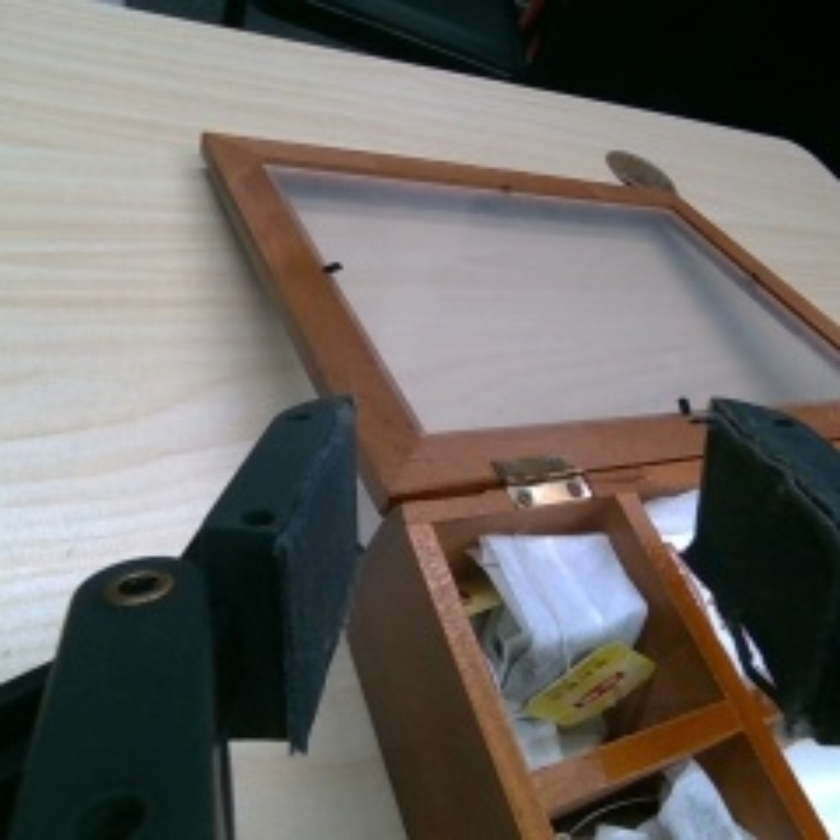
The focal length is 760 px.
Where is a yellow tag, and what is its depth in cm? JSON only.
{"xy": [610, 673], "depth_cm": 17.8}
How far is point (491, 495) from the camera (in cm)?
18.3
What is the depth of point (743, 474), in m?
0.09
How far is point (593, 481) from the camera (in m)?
0.20
